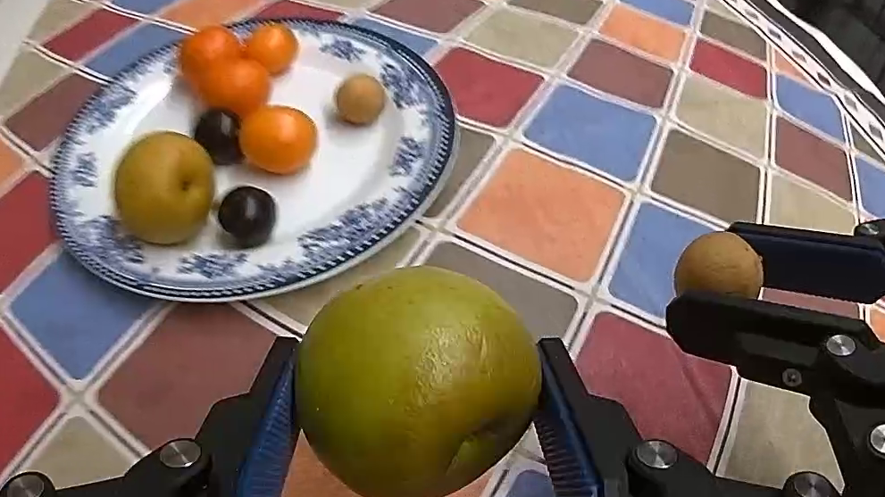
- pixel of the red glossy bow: Not found
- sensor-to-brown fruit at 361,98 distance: 277 millimetres
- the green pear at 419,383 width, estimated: 47 millimetres
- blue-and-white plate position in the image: 424,147
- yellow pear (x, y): 162,188
